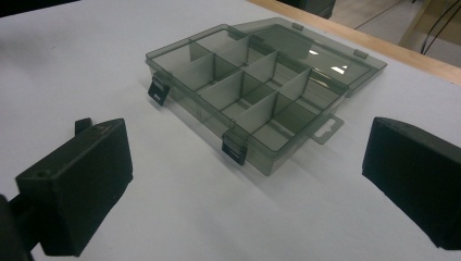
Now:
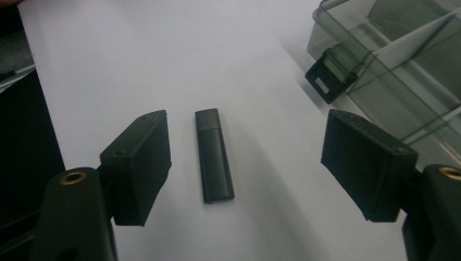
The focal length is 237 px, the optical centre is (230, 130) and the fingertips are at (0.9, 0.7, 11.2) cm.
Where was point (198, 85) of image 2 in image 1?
[80, 109]
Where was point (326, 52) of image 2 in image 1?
[153, 78]
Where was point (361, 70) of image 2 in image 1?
[168, 82]
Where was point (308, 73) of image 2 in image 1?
[149, 92]
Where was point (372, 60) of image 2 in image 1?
[171, 77]
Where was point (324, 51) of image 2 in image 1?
[152, 77]
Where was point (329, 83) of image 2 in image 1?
[159, 94]
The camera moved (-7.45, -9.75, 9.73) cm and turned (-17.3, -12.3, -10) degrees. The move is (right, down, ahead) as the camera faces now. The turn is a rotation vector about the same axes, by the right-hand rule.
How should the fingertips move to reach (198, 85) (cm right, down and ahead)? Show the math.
Same point in image 1: (80, 109)
Lens distortion: small
Corrected for the turn = (80, 109) rotated by (17.3, 12.3, 10) degrees = (146, 17)
Shift in y = 17 - 85 = -68 px
Pixels from centre = 17 - 130 = -113 px
Depth = (focal length × move down - pixels from centre × move ahead) / shift = (237 × (-9.75) - (-113) × 9.73) / (-68) = (-2310.75 - (-1099.49)) / (-68) = -1211.26 / (-68) = 17.8 cm
Right of the camera = (x - centre x) × depth / focal length = (198 - 230) × 17.8 / 237 = -2.4 cm
Down from the camera = (y - centre y) × depth / focal length = (85 - 130) × 17.8 / 237 = -3.4 cm
Offset = (right, down, depth) - fingertips = (-2.4, -3.4, 17.8) - (0.9, 0.7, 11.2) = (-3.3, -4.1, 6.6) cm
Would the fingertips close on that exact spot? no
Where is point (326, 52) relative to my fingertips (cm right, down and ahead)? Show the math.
Same point in image 1: (153, 78)
Lens distortion: small
Corrected for the turn = (153, 78) rotated by (17.3, 12.3, 10) degrees = (218, -10)
Shift in x = 218 - 326 = -108 px
Pixels from centre = 218 - 230 = -12 px
Depth = (focal length × move right - pixels from centre × move ahead) / shift = (237 × (-7.45) - (-12) × 9.73) / (-108) = (-1765.65 - (-116.76)) / (-108) = -1648.89 / (-108) = 15.3 cm
Right of the camera = (x - centre x) × depth / focal length = (326 - 230) × 15.3 / 237 = 6.2 cm
Down from the camera = (y - centre y) × depth / focal length = (52 - 130) × 15.3 / 237 = -5.0 cm
Offset = (right, down, depth) - fingertips = (6.2, -5.0, 15.3) - (0.9, 0.7, 11.2) = (5.3, -5.7, 4.1) cm
Would the fingertips close on that exact spot? no
